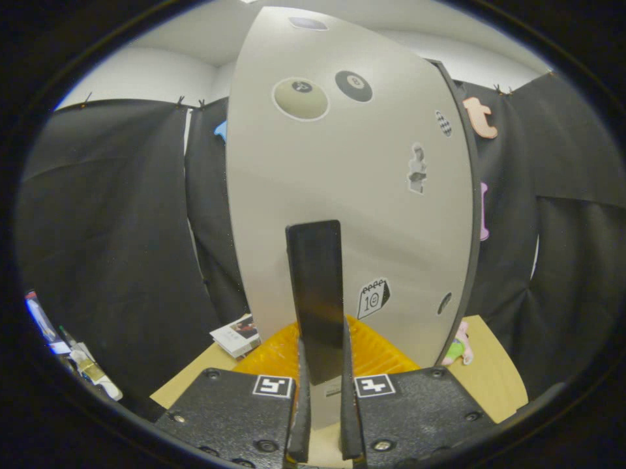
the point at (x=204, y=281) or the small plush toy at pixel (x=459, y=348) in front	the small plush toy at pixel (x=459, y=348)
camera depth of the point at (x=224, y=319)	39.4 inches
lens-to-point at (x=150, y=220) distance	29.4 inches
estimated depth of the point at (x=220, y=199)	35.8 inches
